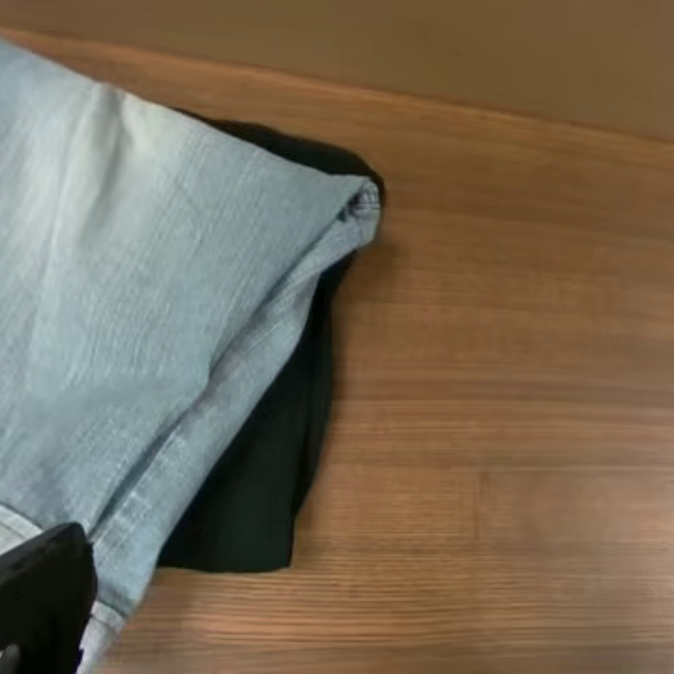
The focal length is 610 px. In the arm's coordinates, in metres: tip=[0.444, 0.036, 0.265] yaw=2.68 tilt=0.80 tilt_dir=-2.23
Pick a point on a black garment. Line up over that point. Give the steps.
Black garment: pixel (234, 530)
Spot straight below the gripper: (293, 545)
Error right in the image: about -0.031 m
Error up in the image: about 0.007 m
Image right, in the arm's axes = (cos(yaw), sin(yaw)) = (cos(2.68), sin(2.68)) = (-0.895, 0.445)
Image up, in the arm's axes = (-sin(yaw), cos(yaw)) = (-0.445, -0.895)
Move = error right * image right + error up * image up = -0.031 * (-0.895, 0.445) + 0.007 * (-0.445, -0.895) = (0.025, -0.020) m
Target = tip + move = (0.444, 0.036) + (0.025, -0.020) = (0.469, 0.016) m
Distance to move = sqrt(0.025^2 + (-0.020)^2) = 0.032 m
Already lined up (within 0.02 m)? 0.032 >= 0.02, so no
